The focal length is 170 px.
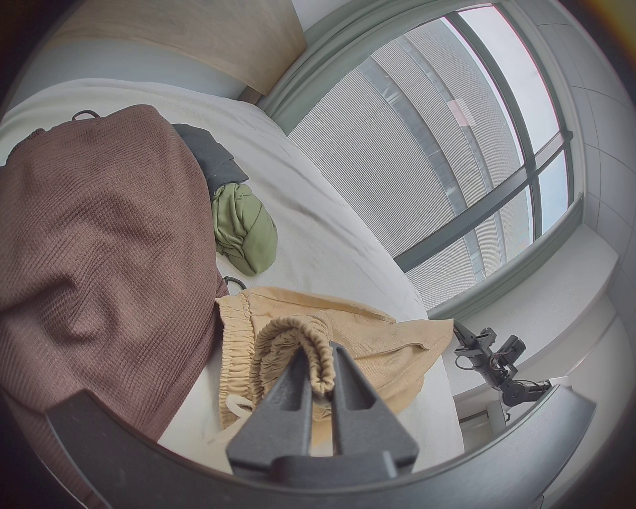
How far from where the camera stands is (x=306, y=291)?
279 millimetres

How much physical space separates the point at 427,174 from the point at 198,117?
1.349m

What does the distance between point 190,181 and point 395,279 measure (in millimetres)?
968

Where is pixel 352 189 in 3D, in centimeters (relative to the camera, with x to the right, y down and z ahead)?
(24.2, -46.2, 116.1)

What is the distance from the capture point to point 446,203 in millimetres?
1160

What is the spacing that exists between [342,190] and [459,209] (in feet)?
3.406

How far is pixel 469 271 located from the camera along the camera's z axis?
1.338 meters

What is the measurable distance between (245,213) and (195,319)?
0.135 m

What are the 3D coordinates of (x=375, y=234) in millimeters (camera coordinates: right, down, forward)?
(469, -170, 1360)

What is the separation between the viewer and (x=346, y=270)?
1.442 ft

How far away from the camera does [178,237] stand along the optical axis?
0.379 feet

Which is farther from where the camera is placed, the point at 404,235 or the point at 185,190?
the point at 404,235

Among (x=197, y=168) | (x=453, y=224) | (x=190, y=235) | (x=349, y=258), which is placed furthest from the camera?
(x=453, y=224)

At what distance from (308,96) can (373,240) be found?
3.053 feet

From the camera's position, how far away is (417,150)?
96.5 cm

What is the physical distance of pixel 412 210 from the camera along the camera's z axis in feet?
4.014

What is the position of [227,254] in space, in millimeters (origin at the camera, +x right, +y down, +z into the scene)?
(-112, -1, 198)

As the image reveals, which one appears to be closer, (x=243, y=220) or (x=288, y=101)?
(x=243, y=220)

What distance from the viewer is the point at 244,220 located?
198 mm

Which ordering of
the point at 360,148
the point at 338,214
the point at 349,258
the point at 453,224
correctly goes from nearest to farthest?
the point at 349,258, the point at 338,214, the point at 360,148, the point at 453,224

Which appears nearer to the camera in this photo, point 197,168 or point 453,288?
point 197,168

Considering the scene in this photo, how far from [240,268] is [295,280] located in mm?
97

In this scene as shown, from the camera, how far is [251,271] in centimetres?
21.0
